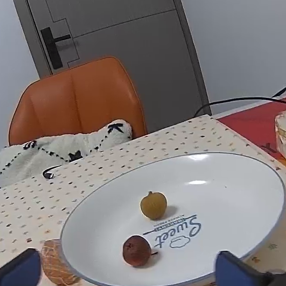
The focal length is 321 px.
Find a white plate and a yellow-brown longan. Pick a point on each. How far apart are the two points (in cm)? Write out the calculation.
White plate: at (245, 186), depth ≈ 29.4 cm
Yellow-brown longan: at (154, 204), depth ≈ 31.5 cm
Offset across the image ≈ 9.0 cm
Depth offset = 31.5 - 29.4 = 2.1 cm
Straight-line distance = √(offset across the image² + depth offset²) = √(9.0² + 2.1²) = 9.2 cm
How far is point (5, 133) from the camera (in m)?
1.715
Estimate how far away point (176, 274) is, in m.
0.243
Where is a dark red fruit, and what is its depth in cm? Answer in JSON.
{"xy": [137, 251], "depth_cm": 25.8}
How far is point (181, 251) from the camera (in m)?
0.267
